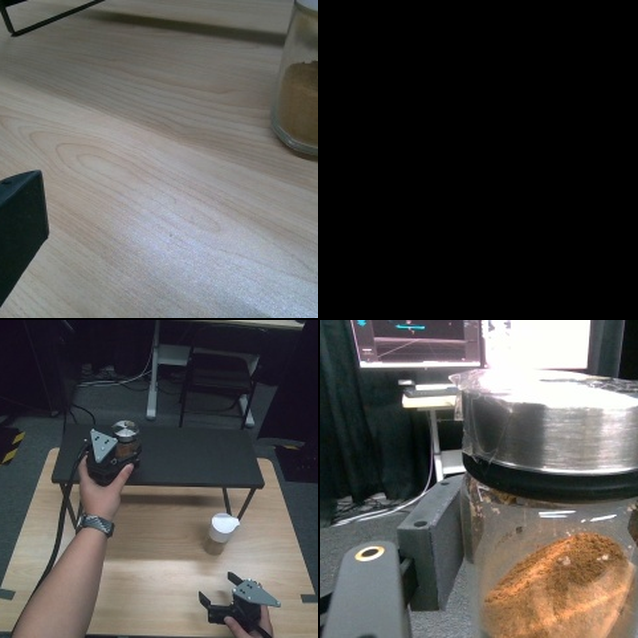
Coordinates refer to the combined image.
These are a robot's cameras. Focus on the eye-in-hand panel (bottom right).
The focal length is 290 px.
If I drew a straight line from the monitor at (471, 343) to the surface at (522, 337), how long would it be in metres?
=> Around 0.36 m, point to point.
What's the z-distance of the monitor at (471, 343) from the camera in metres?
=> Somewhere near 2.01 m.
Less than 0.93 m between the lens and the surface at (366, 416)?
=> No
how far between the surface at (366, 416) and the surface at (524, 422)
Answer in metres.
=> They're about 2.04 m apart.
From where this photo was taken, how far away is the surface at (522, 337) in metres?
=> 2.02 m or so.
